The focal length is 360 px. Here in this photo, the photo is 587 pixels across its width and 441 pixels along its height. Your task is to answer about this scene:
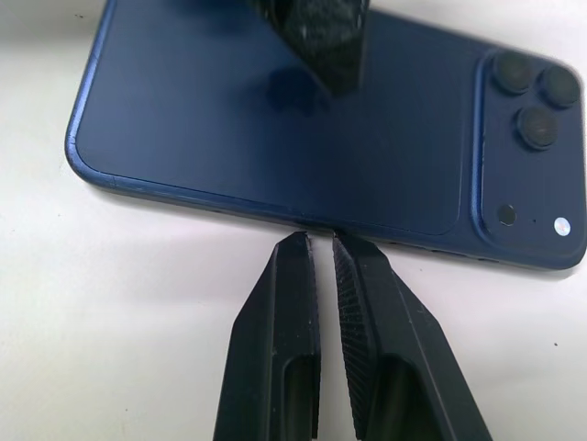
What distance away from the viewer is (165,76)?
95 mm

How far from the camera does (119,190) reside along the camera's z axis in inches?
3.62

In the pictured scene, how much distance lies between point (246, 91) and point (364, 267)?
0.191 ft

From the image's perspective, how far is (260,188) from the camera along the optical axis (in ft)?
0.308

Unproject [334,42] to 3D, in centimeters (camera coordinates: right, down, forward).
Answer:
(1.0, -3.8, 7.8)

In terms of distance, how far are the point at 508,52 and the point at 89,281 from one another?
0.143m

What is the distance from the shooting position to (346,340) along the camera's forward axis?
74 millimetres

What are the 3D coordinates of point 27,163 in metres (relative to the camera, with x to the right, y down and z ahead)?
(-0.070, -0.015, 0.095)

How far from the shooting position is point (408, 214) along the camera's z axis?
0.098 m

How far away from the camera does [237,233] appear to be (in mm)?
99

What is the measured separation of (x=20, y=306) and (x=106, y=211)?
3.1 cm

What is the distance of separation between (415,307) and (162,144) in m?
0.071

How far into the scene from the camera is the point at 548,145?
112mm

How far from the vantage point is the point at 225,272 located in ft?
0.314

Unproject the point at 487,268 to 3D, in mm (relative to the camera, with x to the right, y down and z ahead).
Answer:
(60, 15, 108)

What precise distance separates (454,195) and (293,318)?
0.215 feet

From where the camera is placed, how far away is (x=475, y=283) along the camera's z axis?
0.347 ft
